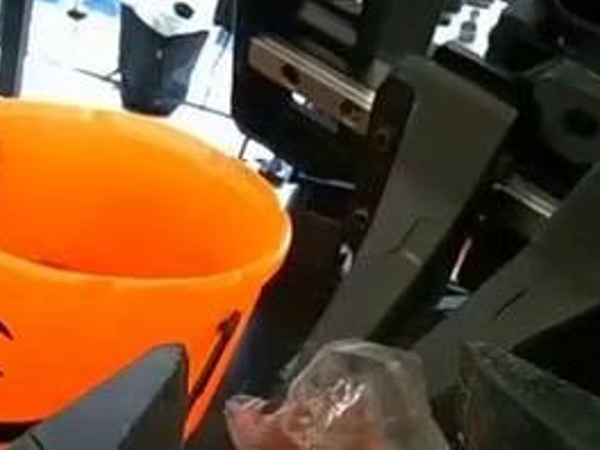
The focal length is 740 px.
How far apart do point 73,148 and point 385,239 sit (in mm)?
288

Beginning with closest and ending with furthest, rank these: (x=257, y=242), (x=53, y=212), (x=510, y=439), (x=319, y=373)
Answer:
(x=510, y=439), (x=319, y=373), (x=257, y=242), (x=53, y=212)

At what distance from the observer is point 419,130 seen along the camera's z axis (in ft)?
0.490

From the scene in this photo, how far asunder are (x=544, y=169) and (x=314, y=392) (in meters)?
0.081

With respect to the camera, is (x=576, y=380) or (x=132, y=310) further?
(x=132, y=310)

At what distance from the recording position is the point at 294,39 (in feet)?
0.624

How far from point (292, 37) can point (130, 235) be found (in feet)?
0.782

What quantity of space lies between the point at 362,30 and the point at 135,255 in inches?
10.06

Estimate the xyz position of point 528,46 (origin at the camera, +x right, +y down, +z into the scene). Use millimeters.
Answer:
(49, -38, 164)

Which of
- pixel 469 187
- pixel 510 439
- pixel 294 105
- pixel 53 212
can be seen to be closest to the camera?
pixel 510 439

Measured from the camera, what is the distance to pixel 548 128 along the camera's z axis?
0.157 metres

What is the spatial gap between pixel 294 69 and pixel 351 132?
0.022 m

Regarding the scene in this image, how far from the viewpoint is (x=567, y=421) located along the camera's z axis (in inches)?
3.05

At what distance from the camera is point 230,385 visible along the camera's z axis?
0.435 meters

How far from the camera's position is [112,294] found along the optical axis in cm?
25.1

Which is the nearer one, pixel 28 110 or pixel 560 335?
pixel 560 335

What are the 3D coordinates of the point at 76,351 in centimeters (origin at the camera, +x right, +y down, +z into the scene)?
(-8.3, 4.7, 26.3)

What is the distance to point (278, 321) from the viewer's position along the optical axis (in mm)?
509

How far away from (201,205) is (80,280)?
0.475ft

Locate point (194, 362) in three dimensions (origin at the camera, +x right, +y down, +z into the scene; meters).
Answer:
(-0.043, 0.056, 0.294)

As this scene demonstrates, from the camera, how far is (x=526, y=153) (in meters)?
0.163

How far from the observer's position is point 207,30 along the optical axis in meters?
3.018

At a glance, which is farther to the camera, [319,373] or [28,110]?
[28,110]
